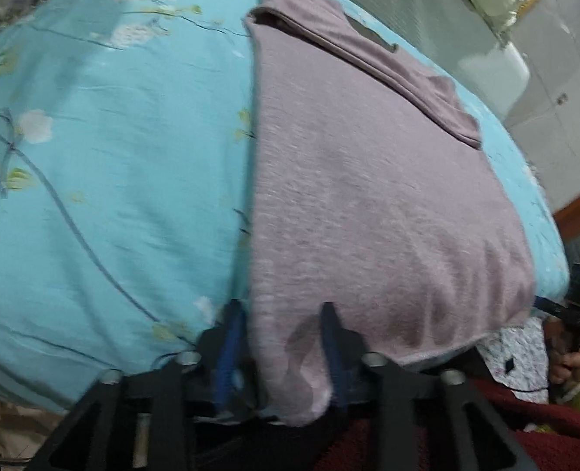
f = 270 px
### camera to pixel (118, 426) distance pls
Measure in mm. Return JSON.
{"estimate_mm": 43}

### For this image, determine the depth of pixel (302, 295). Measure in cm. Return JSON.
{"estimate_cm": 11.1}

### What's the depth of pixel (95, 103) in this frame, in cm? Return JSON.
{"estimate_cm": 11.4}

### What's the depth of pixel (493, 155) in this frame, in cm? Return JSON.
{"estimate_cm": 46.3}

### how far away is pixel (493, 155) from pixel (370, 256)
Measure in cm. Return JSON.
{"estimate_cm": 57.2}

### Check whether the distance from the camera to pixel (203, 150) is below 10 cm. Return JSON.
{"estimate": false}

